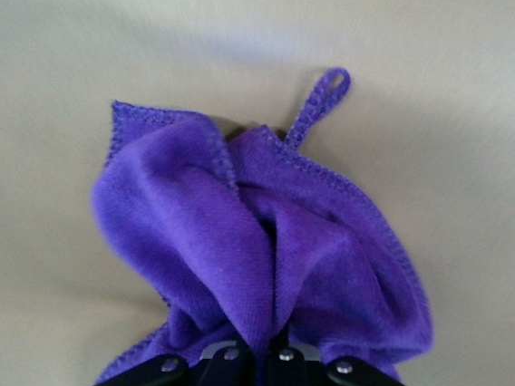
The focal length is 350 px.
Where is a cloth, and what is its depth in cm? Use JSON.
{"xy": [255, 240], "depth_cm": 13.3}
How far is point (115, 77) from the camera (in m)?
0.140
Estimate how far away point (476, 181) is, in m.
0.156
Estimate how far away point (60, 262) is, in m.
0.172
